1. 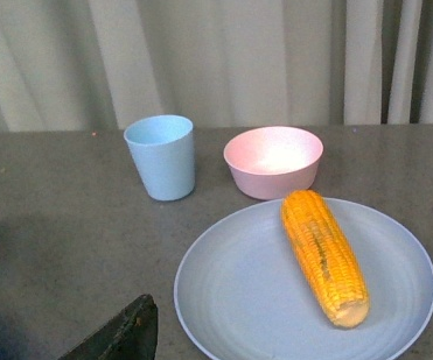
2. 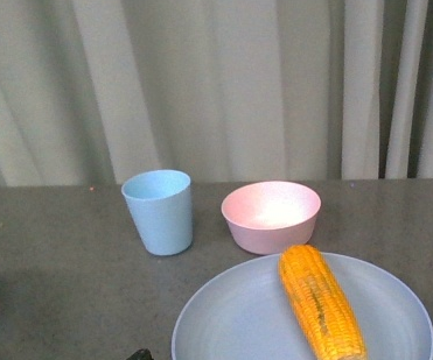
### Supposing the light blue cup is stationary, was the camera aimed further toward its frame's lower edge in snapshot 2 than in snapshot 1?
No

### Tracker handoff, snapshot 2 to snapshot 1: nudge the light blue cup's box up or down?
Up

